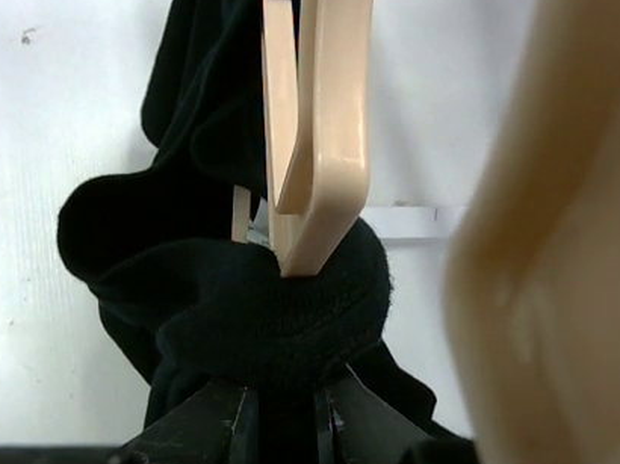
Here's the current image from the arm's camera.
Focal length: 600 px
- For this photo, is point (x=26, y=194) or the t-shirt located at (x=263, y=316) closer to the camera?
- Pretty sure it's the t-shirt located at (x=263, y=316).
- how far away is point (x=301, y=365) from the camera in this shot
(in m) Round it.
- Close to 0.10 m.
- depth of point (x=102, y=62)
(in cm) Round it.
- 52 cm.
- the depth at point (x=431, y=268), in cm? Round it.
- Point (x=431, y=268) sits about 53 cm away.
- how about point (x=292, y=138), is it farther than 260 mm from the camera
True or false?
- False
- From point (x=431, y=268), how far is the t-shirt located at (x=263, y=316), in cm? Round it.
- roughly 44 cm
